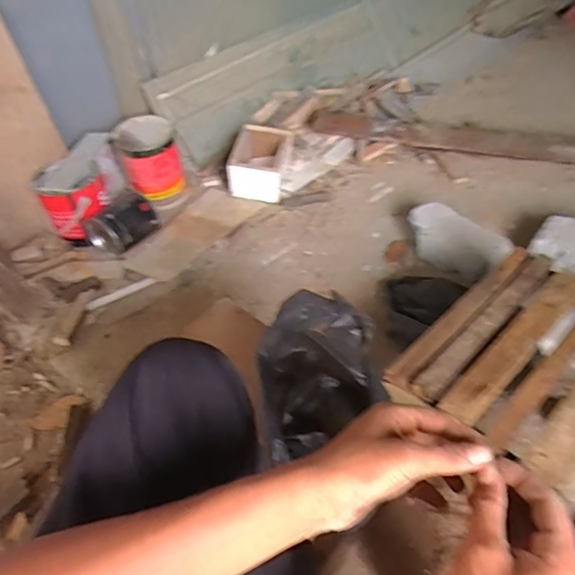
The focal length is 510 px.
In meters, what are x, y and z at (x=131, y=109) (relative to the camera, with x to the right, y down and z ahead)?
(-0.413, -0.472, 1.339)

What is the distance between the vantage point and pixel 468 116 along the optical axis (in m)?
1.52

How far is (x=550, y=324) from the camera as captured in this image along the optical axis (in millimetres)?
764

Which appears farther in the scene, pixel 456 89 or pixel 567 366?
pixel 456 89

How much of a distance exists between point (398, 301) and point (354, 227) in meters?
0.27

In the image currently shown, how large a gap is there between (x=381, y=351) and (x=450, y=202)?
48.6cm

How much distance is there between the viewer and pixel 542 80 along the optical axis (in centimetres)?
164.0

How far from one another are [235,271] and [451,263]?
0.47m

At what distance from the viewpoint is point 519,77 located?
167.2 centimetres

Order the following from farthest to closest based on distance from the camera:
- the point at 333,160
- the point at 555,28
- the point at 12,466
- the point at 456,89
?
the point at 555,28, the point at 456,89, the point at 333,160, the point at 12,466

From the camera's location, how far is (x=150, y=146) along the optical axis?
4.092 feet

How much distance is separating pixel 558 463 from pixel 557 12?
2029 mm

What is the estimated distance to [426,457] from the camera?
348mm

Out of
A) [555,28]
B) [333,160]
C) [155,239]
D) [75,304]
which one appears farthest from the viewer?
[555,28]

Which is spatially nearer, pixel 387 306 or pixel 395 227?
pixel 387 306

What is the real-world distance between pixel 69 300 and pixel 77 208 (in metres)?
0.21

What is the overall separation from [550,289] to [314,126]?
2.751 feet

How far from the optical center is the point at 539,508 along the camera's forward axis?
33.3 centimetres

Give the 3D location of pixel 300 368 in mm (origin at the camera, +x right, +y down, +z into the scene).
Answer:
(16, 102, 639)

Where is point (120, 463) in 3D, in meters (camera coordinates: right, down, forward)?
(-0.133, 0.140, 0.403)

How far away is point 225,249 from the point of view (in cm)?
116.8

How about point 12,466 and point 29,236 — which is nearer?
point 12,466

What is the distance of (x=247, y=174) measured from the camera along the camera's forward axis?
4.089ft
